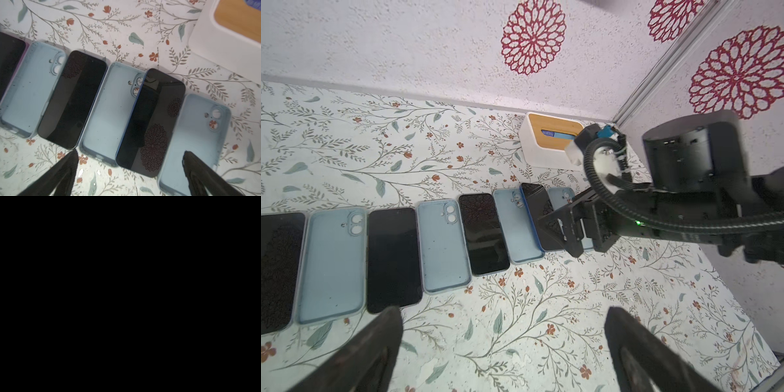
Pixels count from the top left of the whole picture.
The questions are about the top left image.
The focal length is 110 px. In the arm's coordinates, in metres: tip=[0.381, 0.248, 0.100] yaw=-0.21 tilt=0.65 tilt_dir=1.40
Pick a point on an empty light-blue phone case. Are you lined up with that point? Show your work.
Empty light-blue phone case: pixel (195, 141)
Going straight down, the gripper lands at: (133, 140)
Offset right in the picture: about 0.102 m
Offset up in the picture: about -0.001 m
Picture right, in the arm's axes = (cos(yaw), sin(yaw)) = (cos(-0.21), sin(-0.21)) = (0.978, -0.208)
Picture up, in the arm's axes = (-sin(yaw), cos(yaw)) = (0.208, 0.978)
Move = offset right * picture right + offset up * picture up = 0.102 * (0.978, -0.208) + (-0.001) * (0.208, 0.978) = (0.100, -0.022) m
Target = tip + move = (0.381, 0.248) + (0.100, -0.022) = (0.481, 0.226) m
Length of the move = sqrt(0.100^2 + (-0.022)^2) = 0.102 m
Lined up (within 0.02 m)? 0.102 >= 0.02, so no
